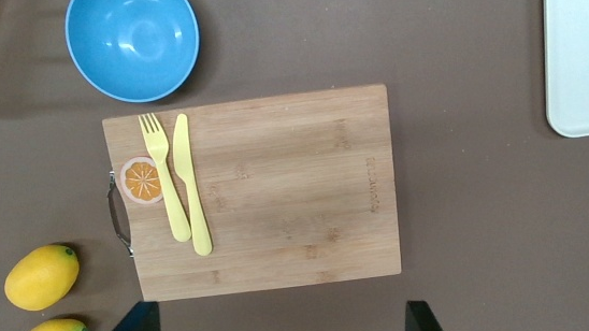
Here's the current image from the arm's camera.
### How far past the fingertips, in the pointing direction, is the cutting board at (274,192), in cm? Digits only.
33.2

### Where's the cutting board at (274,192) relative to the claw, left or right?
left

